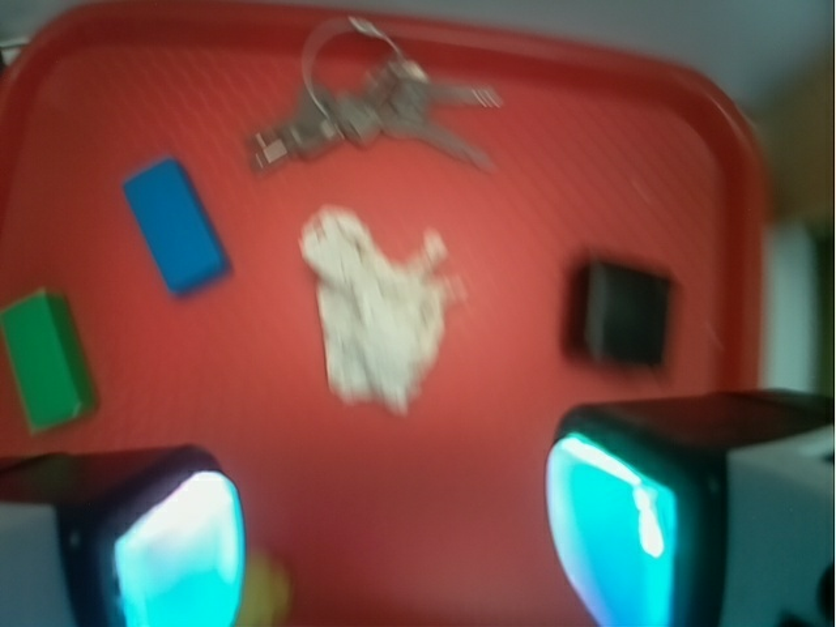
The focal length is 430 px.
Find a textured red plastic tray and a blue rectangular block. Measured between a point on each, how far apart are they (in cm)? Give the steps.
Textured red plastic tray: at (408, 519), depth ≈ 19.3 cm
Blue rectangular block: at (175, 225), depth ≈ 18.9 cm
Offset in the image plane ≈ 16.9 cm
Depth offset = 19.3 - 18.9 = 0.4 cm
Total distance = sqrt(offset in the image plane^2 + depth offset^2) = sqrt(16.9^2 + 0.4^2) = 16.9 cm
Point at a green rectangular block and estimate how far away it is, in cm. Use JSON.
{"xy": [39, 329], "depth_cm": 18.9}
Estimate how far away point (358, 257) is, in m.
0.176
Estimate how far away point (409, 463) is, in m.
0.195
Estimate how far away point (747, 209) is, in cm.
20.1
